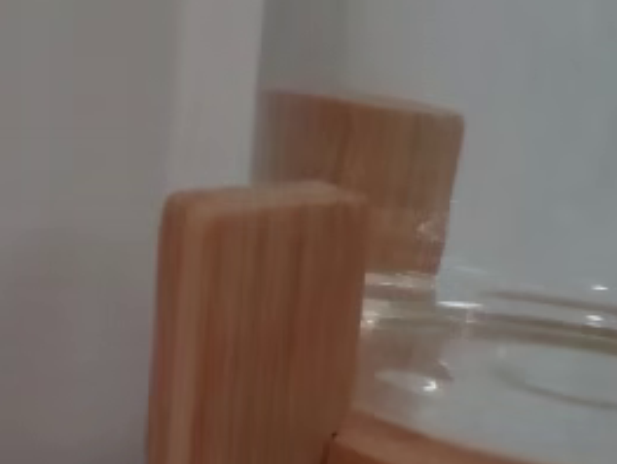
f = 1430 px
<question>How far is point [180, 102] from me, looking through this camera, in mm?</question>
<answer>~448 millimeters.</answer>
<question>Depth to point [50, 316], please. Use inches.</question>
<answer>~16.9 inches.</answer>
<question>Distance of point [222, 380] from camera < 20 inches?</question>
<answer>Yes.</answer>
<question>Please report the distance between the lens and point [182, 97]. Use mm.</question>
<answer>~448 millimeters.</answer>
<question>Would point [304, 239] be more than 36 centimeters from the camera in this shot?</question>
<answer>No.</answer>
